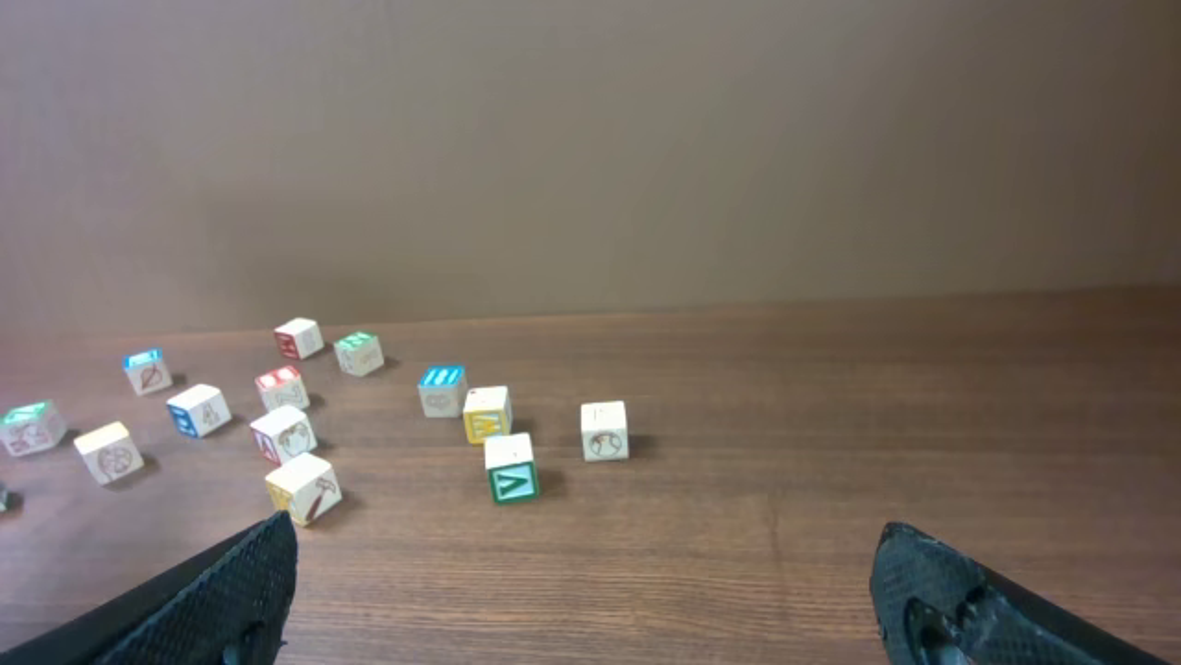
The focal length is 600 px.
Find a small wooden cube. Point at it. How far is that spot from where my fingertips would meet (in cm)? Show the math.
Where the fingertips would meet: pixel (583, 550), depth ≈ 9.5 cm
Small wooden cube: pixel (301, 483), depth ≈ 36.8 cm
Ahead = object depth - fingertip depth = 36.8 - 9.5 = 27.3 cm
Right of the fingertips ≈ -17.5 cm
Down from the fingertips ≈ 5.9 cm
Straight-line distance = √(ahead² + right² + down²) = √(27.3² + (-17.5)² + 5.9²) = 33.0 cm
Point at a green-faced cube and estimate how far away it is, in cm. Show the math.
Location: (510, 468)
Edge pixels: (504, 436), (517, 501)
Size in the image = √((517 - 504)² + (501 - 436)²) = 66 px
Physical size ≈ 4.1 cm
Distance from the camera = focal length × physical size / size in the image = 600 × 4.1 / 66 = 37.3 cm
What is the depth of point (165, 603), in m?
0.066
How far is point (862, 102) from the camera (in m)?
0.522
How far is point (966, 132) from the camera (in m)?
0.526
